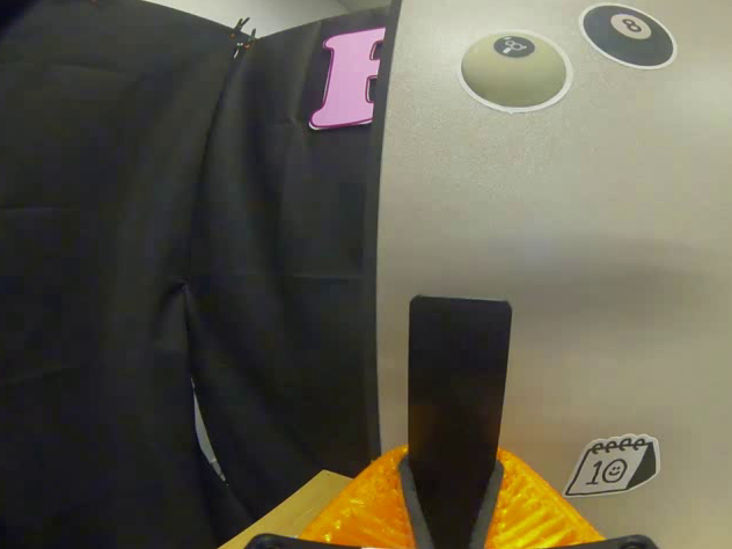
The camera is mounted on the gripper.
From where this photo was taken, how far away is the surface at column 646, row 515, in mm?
About 106mm.
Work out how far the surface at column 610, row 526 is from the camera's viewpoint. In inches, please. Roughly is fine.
About 4in.
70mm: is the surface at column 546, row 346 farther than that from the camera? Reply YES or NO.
YES.
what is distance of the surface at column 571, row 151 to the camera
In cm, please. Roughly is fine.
About 12cm.
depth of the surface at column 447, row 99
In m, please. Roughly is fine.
About 0.13m.
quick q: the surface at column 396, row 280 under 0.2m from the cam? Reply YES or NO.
YES.
